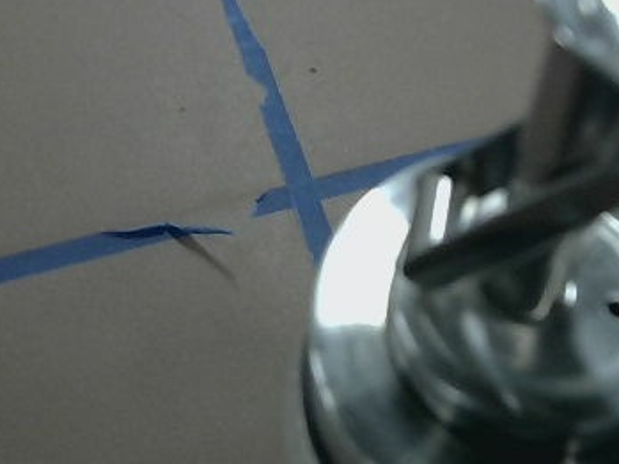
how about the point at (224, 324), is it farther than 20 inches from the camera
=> Nope
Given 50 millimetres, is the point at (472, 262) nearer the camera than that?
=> Nope
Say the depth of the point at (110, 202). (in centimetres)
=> 30.2
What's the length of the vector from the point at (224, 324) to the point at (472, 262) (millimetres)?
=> 155
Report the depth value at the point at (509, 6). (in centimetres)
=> 35.7
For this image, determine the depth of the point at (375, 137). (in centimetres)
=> 31.7
